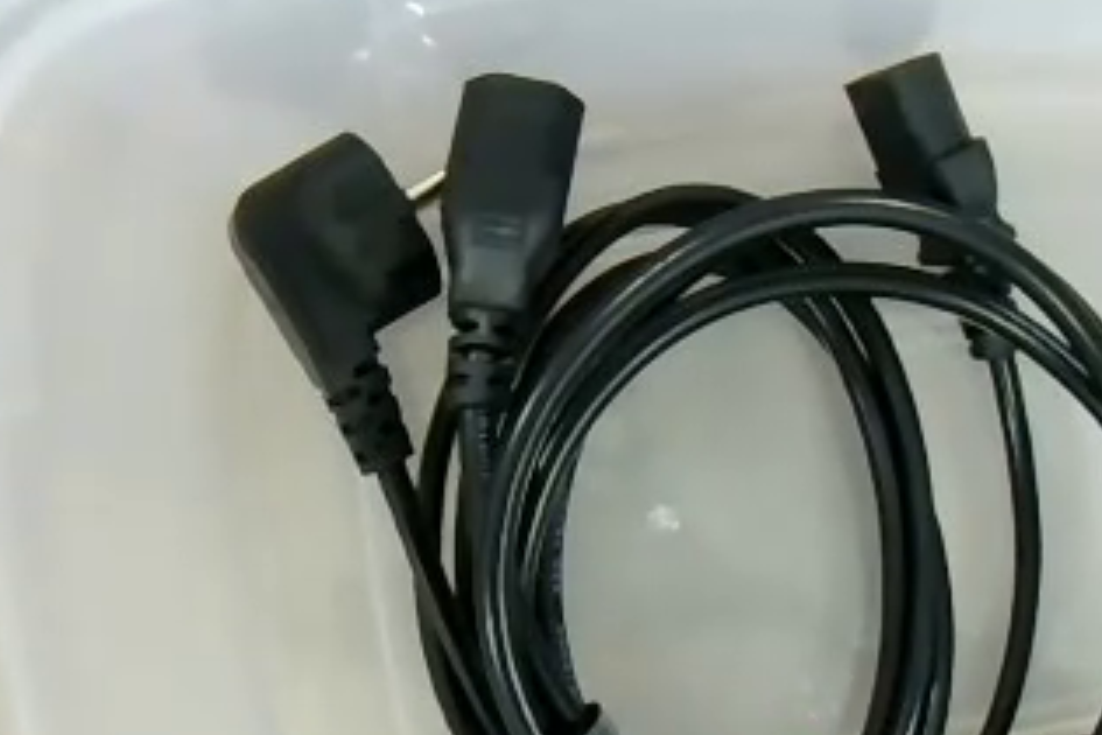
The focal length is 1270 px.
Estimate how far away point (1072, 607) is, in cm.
27.6
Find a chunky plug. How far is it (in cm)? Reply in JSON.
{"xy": [327, 236], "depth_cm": 22.0}
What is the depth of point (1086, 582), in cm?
27.5
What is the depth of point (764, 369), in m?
0.267
